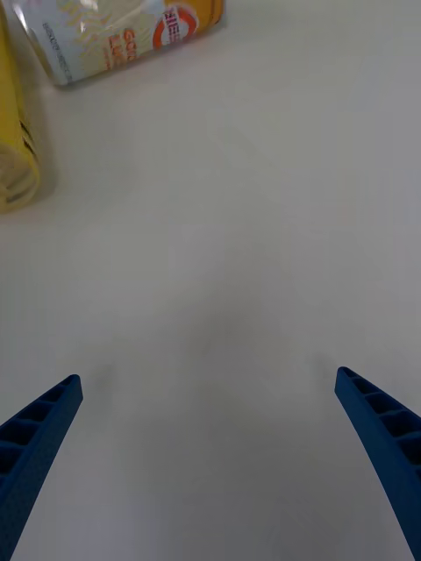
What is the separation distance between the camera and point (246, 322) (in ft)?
0.606

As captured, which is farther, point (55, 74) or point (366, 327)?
point (55, 74)

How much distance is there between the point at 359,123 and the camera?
0.227 meters

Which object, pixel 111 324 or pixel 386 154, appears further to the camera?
pixel 386 154

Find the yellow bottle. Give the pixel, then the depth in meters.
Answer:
(17,141), 0.176 meters

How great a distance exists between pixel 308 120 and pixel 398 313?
137 mm

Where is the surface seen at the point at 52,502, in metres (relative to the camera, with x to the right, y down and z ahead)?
(-0.073, 0.103, 0.158)

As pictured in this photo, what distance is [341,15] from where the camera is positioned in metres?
0.261

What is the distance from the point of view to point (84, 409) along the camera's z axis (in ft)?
0.562

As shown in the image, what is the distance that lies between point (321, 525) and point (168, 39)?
0.300 m

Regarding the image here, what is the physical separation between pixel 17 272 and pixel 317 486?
0.193m

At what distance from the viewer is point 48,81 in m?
0.242

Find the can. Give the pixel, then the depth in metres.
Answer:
[123, 37], 0.217 metres

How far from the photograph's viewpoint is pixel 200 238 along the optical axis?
7.92 inches

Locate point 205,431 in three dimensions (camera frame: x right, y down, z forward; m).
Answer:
(-0.002, 0.074, 0.167)

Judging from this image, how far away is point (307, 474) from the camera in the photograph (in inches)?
6.32

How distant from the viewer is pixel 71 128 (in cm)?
22.9

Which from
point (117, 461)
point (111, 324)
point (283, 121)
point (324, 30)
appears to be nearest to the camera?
point (117, 461)

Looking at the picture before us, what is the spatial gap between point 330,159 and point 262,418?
0.529 feet
